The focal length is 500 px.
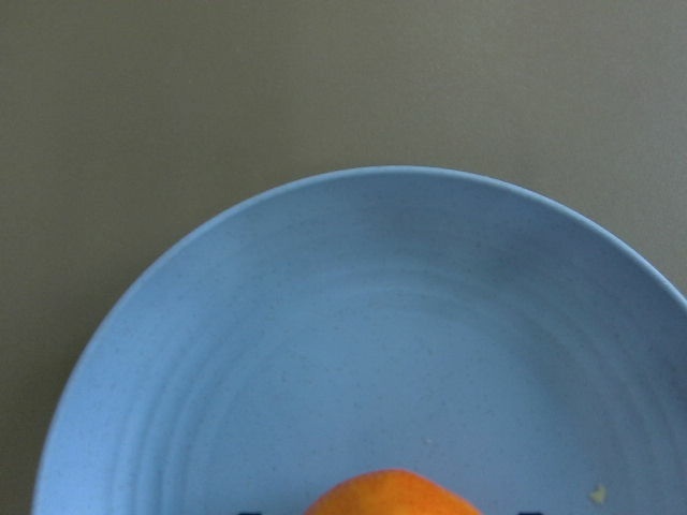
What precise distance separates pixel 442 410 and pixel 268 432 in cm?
6.3

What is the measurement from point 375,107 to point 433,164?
34mm

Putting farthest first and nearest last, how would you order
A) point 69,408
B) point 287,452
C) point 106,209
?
point 106,209 → point 287,452 → point 69,408

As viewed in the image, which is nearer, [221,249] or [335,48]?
[221,249]

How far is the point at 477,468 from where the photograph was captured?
17.4cm

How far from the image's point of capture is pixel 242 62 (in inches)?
8.32

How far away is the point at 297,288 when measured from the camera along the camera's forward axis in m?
0.185

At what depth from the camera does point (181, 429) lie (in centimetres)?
17.7

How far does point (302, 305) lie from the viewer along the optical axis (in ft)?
0.608

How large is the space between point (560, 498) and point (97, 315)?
183 mm

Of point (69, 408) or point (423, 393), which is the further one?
point (423, 393)

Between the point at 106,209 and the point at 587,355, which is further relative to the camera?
the point at 106,209

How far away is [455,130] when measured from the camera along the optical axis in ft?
0.657

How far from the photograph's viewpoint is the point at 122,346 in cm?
16.6

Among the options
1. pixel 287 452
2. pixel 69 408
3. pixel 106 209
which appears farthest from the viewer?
pixel 106 209

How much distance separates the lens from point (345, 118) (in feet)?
0.669

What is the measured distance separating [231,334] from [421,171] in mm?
89

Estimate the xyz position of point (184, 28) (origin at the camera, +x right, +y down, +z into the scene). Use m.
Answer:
(-0.070, -0.099, 0.216)

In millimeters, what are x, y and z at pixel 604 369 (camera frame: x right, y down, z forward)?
(90, 40, 172)

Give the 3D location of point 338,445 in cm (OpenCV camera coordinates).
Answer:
(-0.2, 6.8, 17.8)

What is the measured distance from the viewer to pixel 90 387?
162 mm

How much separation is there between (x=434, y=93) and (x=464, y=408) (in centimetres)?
12.4

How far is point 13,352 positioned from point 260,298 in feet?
0.332
